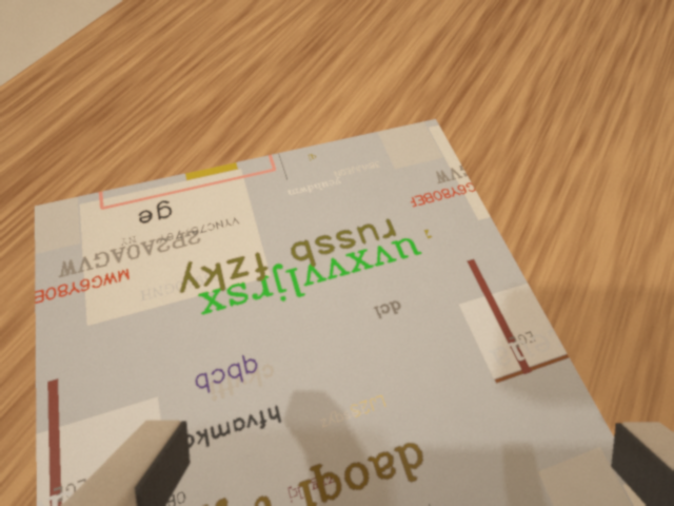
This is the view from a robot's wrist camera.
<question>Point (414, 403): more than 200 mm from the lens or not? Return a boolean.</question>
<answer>False</answer>
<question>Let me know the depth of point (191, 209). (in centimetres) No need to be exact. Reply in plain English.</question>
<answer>The range from the camera to point (191, 209) is 20 cm.</answer>
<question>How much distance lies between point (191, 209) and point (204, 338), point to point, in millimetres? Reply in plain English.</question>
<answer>The real-world distance between point (191, 209) and point (204, 338) is approximately 65 mm.</answer>
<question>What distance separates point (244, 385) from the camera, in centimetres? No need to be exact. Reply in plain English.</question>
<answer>From the viewpoint of this photo, point (244, 385) is 17 cm away.</answer>
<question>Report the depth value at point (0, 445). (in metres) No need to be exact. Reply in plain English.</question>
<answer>Looking through the camera, point (0, 445) is about 0.15 m away.</answer>
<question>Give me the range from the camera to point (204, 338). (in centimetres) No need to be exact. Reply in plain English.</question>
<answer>Along the camera's viewing axis, point (204, 338) is 17 cm out.</answer>
